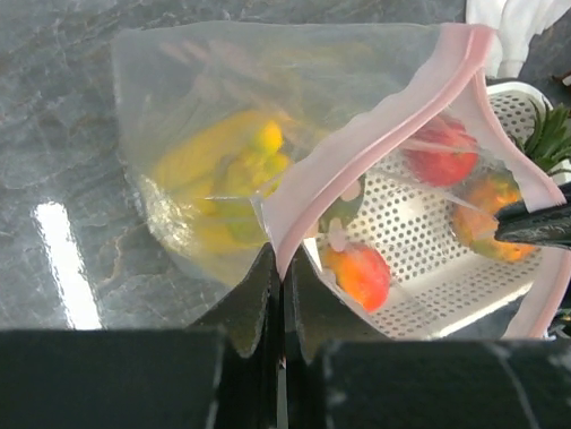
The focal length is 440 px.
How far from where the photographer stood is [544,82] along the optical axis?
629 mm

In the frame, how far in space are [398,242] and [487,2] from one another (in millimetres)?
341

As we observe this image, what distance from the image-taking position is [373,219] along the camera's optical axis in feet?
1.750

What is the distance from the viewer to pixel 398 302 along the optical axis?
0.539 m

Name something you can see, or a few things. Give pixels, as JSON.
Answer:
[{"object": "pinkish-red zipper", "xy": [372, 153]}]

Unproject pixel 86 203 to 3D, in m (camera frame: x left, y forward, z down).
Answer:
(0.192, 0.426, -0.011)

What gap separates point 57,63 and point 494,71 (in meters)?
0.510

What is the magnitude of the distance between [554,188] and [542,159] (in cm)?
35.3

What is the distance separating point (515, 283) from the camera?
52.6 cm

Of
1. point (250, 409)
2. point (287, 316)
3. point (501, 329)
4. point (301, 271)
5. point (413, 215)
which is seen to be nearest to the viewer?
point (250, 409)

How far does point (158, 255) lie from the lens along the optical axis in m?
0.453

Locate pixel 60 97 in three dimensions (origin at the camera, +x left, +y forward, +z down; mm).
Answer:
(213, 412, -110)

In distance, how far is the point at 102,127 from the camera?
42.7 centimetres

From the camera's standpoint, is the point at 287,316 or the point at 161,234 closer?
the point at 287,316

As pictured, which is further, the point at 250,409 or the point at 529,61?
the point at 529,61

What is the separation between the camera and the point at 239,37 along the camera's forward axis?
1.512 ft

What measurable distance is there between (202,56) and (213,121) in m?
0.068

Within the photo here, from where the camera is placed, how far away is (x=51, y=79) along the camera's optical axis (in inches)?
16.08
